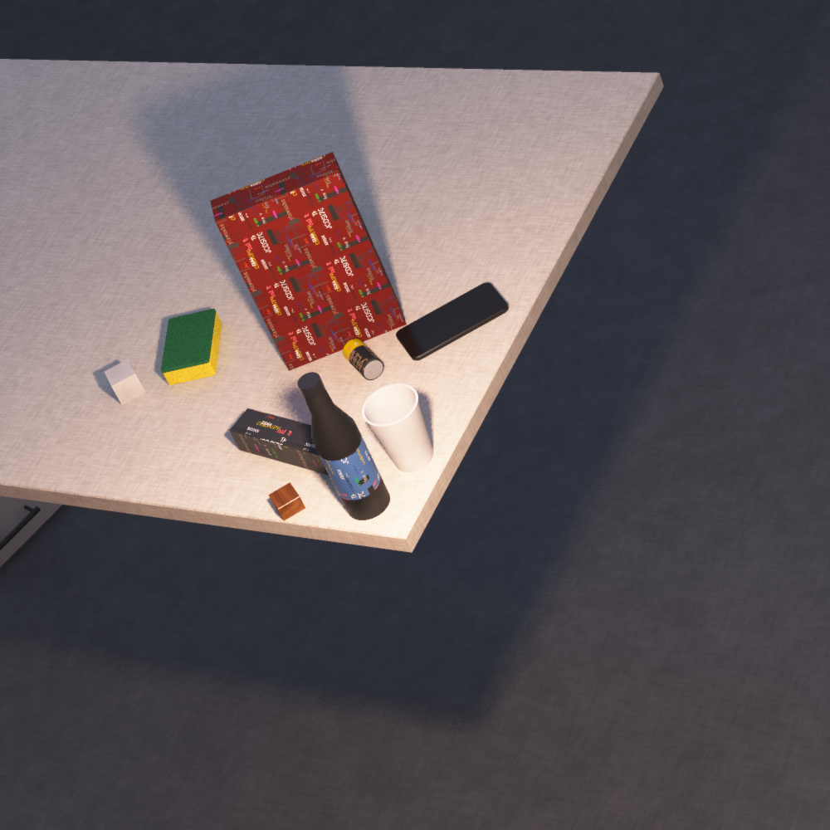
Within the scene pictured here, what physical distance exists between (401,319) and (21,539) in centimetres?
151.2

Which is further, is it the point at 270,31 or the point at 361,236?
the point at 270,31

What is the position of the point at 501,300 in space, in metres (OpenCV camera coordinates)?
(0.120, -0.159, 3.394)

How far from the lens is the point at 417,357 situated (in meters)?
3.368

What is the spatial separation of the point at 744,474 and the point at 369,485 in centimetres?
125.2

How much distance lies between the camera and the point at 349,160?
3.756m

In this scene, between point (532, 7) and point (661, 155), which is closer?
point (661, 155)

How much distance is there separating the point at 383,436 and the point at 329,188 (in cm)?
35.1

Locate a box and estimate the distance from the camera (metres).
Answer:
(308, 261), 3.332 metres

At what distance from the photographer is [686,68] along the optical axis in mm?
5101

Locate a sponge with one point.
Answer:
[192, 347]

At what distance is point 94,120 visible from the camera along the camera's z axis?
4.067m

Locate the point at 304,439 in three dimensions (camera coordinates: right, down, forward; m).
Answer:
(-0.148, 0.033, 3.271)

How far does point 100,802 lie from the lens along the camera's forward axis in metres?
4.174

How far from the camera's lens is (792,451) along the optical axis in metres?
4.233

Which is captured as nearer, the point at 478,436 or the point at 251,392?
the point at 251,392

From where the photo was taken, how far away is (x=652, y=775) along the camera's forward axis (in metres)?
3.839

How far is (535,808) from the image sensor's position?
3.867m

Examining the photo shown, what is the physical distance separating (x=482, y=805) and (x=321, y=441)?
102.9 cm
